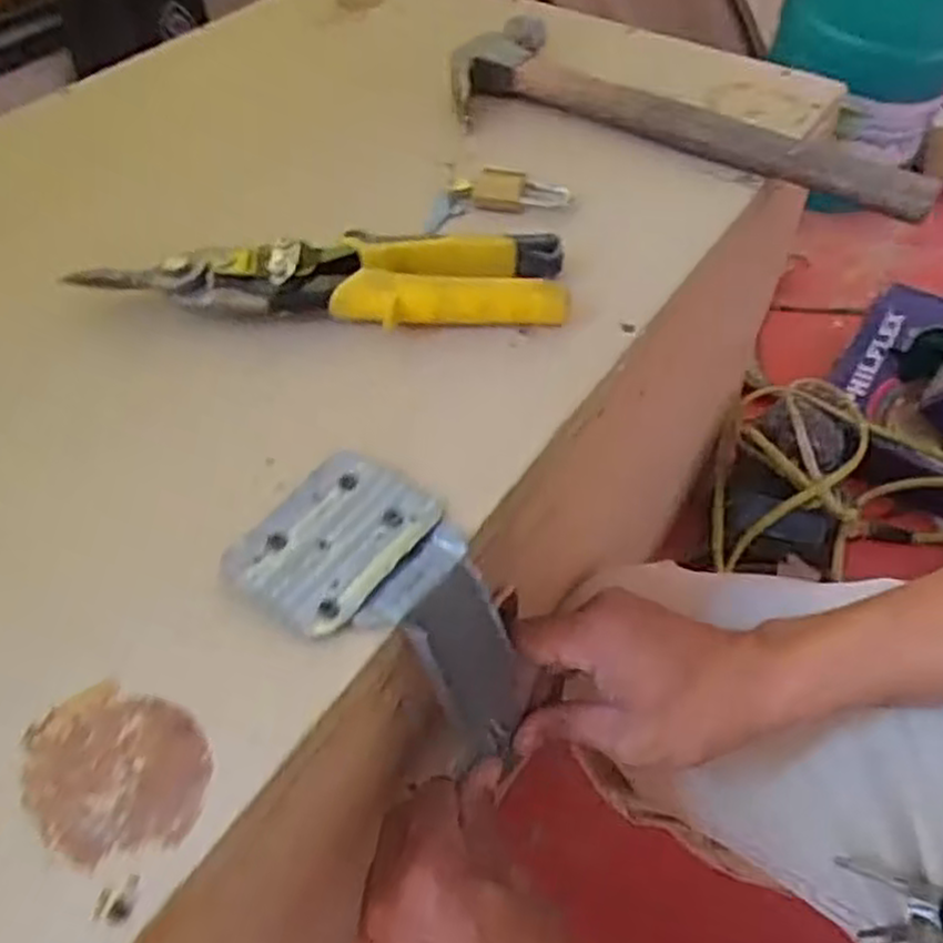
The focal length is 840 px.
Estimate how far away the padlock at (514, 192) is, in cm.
49.3
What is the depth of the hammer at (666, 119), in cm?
54.1
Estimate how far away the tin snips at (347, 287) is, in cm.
42.4
